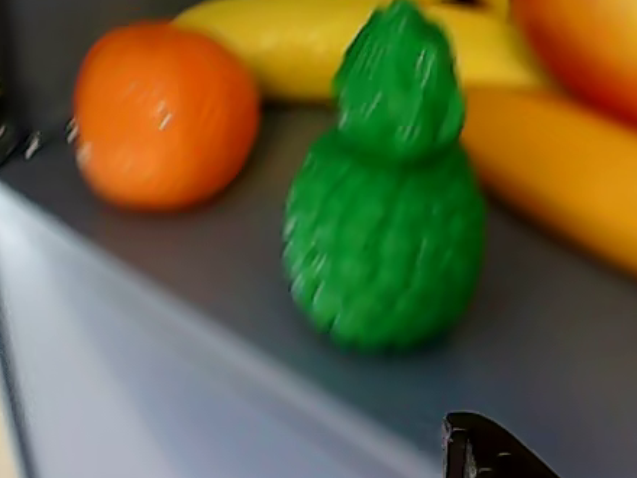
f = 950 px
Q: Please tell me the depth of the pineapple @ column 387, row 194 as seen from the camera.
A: 18.5 cm
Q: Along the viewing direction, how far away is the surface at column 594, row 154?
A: 23.1 cm
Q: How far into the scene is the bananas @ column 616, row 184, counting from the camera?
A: 22.5 cm
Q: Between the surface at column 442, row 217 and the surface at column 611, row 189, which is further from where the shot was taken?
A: The surface at column 611, row 189
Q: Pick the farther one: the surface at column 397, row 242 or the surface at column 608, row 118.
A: The surface at column 608, row 118
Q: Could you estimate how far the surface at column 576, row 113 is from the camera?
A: 24.0 cm
